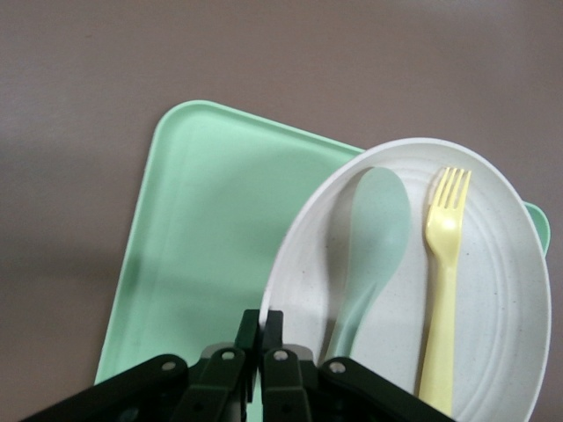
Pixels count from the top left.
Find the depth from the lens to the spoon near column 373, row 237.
7.6in
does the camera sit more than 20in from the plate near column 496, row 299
nope
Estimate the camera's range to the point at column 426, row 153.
7.6in
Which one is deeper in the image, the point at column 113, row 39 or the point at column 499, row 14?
the point at column 499, row 14
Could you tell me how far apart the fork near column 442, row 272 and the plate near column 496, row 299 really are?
1.9in
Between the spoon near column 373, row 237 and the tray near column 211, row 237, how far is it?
5.2in
